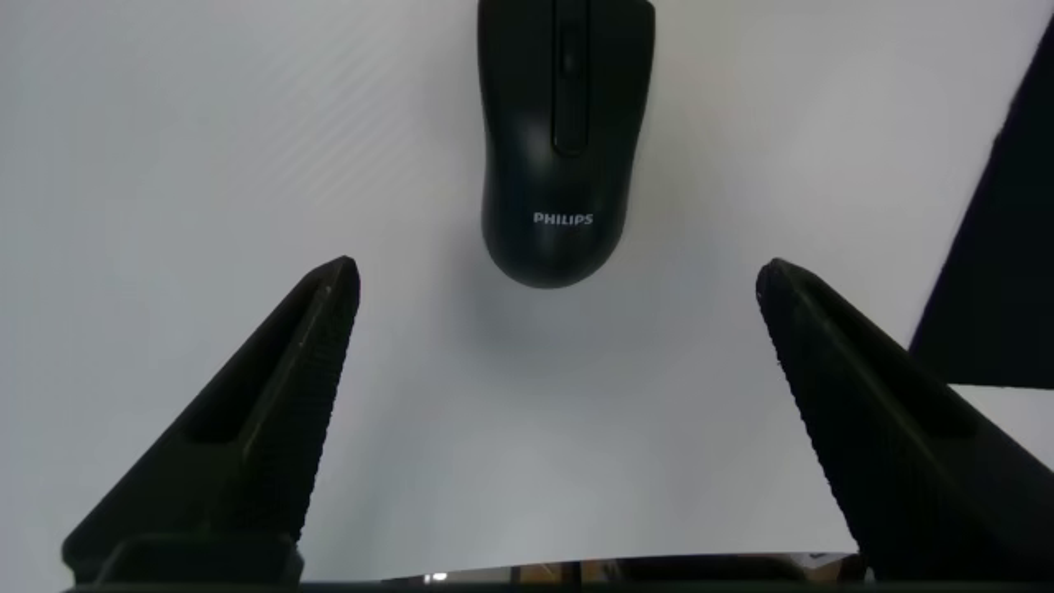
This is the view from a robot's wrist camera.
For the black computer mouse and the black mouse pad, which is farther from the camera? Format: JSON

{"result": "black mouse pad"}

